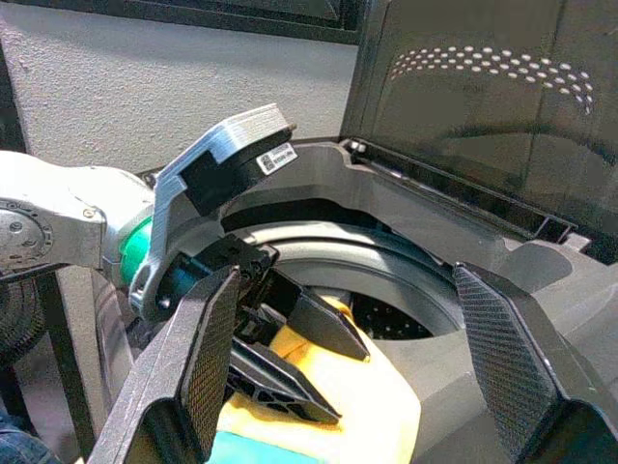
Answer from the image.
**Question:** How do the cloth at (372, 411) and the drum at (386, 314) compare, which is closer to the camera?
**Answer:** the cloth

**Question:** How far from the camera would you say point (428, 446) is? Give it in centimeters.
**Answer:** 18.2 centimeters

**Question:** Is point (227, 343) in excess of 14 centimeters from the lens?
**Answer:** no

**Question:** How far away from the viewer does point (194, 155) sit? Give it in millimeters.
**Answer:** 165 millimeters

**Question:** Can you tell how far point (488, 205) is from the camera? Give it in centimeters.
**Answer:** 43.3 centimeters

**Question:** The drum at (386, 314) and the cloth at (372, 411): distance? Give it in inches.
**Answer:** 19.0 inches

